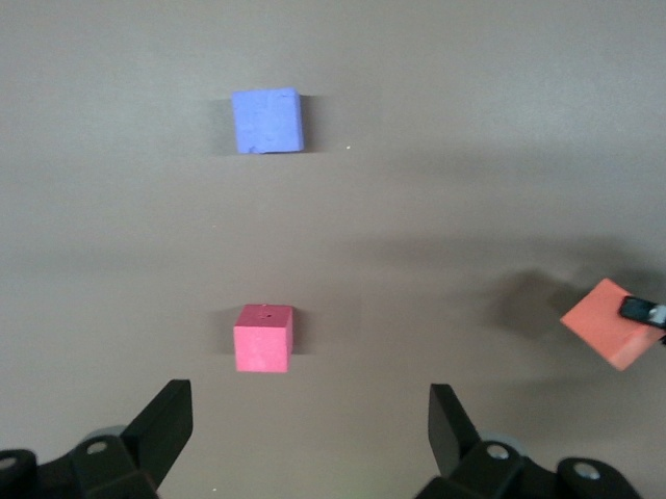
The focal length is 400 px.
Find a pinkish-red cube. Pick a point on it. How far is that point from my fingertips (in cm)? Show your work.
Where the fingertips would meet: at (310, 406), depth ~ 16.4 cm
Pinkish-red cube: at (262, 330), depth ~ 45.7 cm
Ahead = object depth - fingertip depth = 45.7 - 16.4 = 29.3 cm
Right of the fingertips ~ -7.3 cm
Down from the fingertips ~ 2.4 cm
Distance = sqrt(ahead**2 + right**2 + down**2) = sqrt(29.3**2 + (-7.3)**2 + 2.4**2) = 30.3 cm
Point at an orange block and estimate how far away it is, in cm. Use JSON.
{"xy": [618, 338], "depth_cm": 41.6}
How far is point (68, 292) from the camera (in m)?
0.507
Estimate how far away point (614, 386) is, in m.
0.542
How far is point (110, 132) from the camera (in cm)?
45.1
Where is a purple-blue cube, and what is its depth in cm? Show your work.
Pixel: (266, 114)
Edges: (235, 124), (301, 118)
Size in the image = sqrt((301 - 235)**2 + (124 - 118)**2) = 66 px
Physical size ~ 6.5 cm
Depth = focal length * physical size / size in the image = 400 * 6.5 / 66 = 39.4 cm
